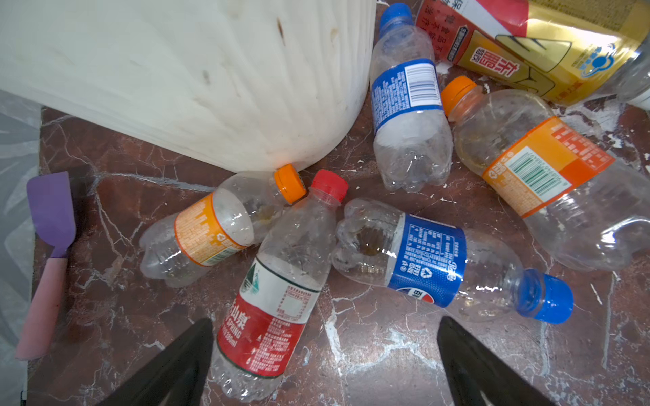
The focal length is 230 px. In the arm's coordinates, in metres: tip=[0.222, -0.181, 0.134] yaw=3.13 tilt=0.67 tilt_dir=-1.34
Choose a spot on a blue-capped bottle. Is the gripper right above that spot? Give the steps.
Blue-capped bottle: at (452, 267)
Going straight down, the gripper lands at: (346, 284)
Offset right in the picture ≈ 0.075 m
Offset up in the picture ≈ 0.021 m
Picture right, in the arm's axes = (cos(yaw), sin(yaw)) = (cos(3.13), sin(3.13)) = (-1.000, 0.012)
Picture up, in the arm's axes = (-sin(yaw), cos(yaw)) = (-0.012, -1.000)
Move = offset right × picture right + offset up × picture up = 0.075 × (-1.000, 0.012) + 0.021 × (-0.012, -1.000) = (-0.075, -0.020) m
Goal = tip + move = (0.222, -0.181) + (-0.075, -0.020) = (0.147, -0.201) m
Distance to move = √((-0.075)² + (-0.020)²) = 0.078 m
Lined up (within 0.02 m)? 0.078 ≥ 0.02, so no
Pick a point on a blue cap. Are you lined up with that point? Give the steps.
Blue cap: at (545, 296)
Going straight down, the gripper lands at: (346, 284)
Offset right in the picture ≈ 0.133 m
Offset up in the picture ≈ 0.003 m
Picture right, in the arm's axes = (cos(yaw), sin(yaw)) = (cos(3.13), sin(3.13)) = (-1.000, 0.012)
Picture up, in the arm's axes = (-sin(yaw), cos(yaw)) = (-0.012, -1.000)
Move = offset right × picture right + offset up × picture up = 0.133 × (-1.000, 0.012) + 0.003 × (-0.012, -1.000) = (-0.133, -0.001) m
Goal = tip + move = (0.222, -0.181) + (-0.133, -0.001) = (0.089, -0.182) m
Distance to move = √((-0.133)² + (-0.001)²) = 0.133 m
Lined up (within 0.02 m)? 0.133 ≥ 0.02, so no
